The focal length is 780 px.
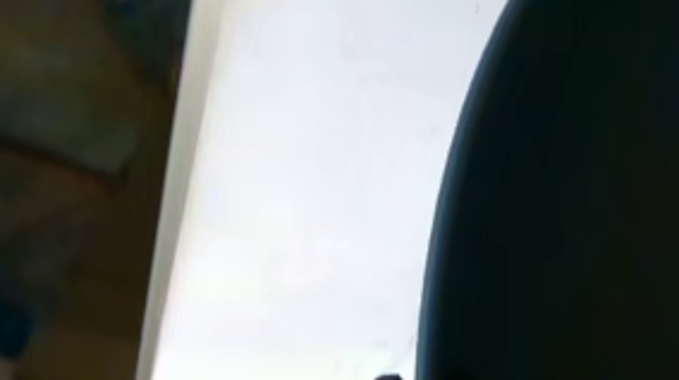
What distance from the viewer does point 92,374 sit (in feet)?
4.805

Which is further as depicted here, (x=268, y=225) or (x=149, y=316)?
(x=149, y=316)

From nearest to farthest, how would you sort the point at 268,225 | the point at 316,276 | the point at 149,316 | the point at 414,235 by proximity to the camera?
the point at 414,235 → the point at 268,225 → the point at 316,276 → the point at 149,316

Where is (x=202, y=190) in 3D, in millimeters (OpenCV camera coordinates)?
(-94, -1, 551)

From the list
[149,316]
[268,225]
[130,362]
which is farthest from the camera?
[130,362]

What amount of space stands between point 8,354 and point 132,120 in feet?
1.857

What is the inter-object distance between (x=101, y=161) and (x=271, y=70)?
1352 mm

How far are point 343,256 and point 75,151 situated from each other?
4.131 feet

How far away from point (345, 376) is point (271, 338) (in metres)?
0.089

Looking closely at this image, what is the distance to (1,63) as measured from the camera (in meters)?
1.772

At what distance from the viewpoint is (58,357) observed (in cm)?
146.7

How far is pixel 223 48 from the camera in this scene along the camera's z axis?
0.423m

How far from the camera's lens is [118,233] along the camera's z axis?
63.75 inches

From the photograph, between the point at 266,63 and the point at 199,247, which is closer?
the point at 266,63

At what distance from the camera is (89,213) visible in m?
1.629

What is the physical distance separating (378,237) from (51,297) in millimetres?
1145

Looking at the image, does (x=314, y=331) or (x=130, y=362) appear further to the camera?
(x=130, y=362)

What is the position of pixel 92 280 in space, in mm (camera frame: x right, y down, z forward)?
(-475, 174, 1557)

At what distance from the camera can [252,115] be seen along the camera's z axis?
465mm

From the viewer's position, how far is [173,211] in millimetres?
607

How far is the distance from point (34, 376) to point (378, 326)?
99.0cm

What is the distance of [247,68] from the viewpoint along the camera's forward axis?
1.415ft

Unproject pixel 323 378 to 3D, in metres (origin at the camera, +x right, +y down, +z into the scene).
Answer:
(-0.014, 0.191, 0.800)
